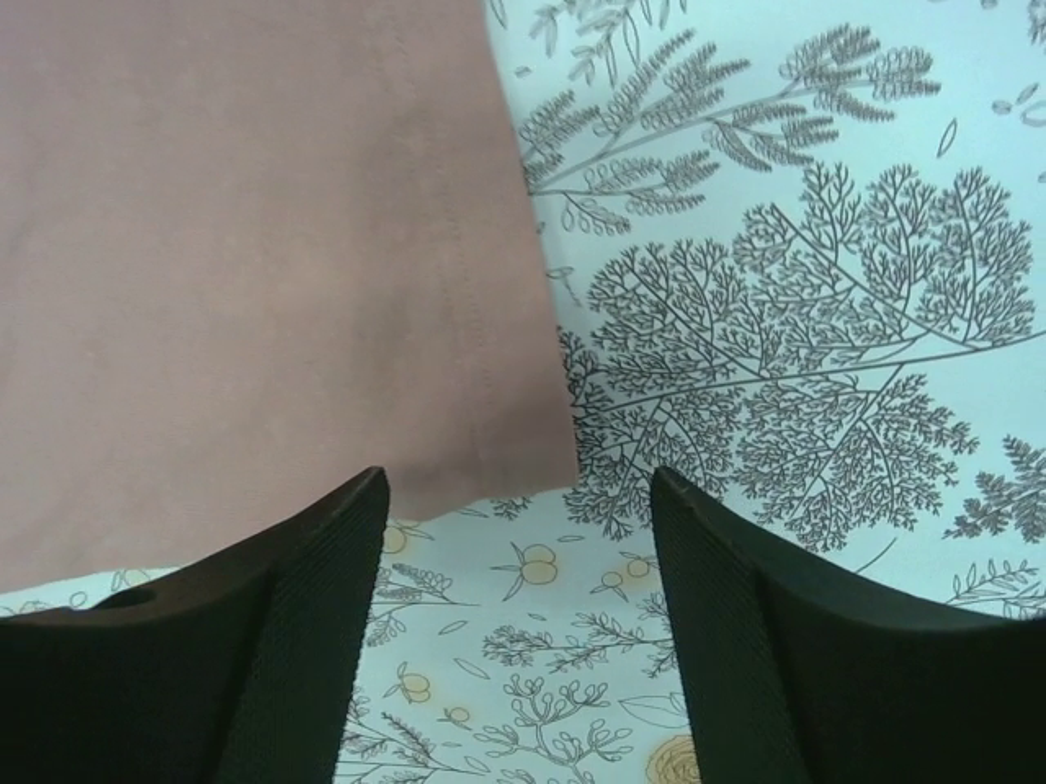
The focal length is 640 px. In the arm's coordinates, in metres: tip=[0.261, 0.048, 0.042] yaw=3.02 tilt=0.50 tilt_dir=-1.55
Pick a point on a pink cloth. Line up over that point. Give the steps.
Pink cloth: at (273, 286)
Spot straight below the gripper: (527, 427)
Error right in the picture ≈ -0.066 m
Error up in the picture ≈ 0.038 m
Picture right, in the arm's axes = (cos(yaw), sin(yaw)) = (cos(3.02), sin(3.02)) = (-0.993, 0.121)
Picture up, in the arm's axes = (-sin(yaw), cos(yaw)) = (-0.121, -0.993)
Move = error right × picture right + error up × picture up = -0.066 × (-0.993, 0.121) + 0.038 × (-0.121, -0.993) = (0.061, -0.046) m
Goal = tip + move = (0.261, 0.048) + (0.061, -0.046) = (0.322, 0.002) m
Distance to move = √(0.061² + (-0.046)²) = 0.076 m
Lined up before the move (within 0.02 m)? 0.076 ≥ 0.02, so no
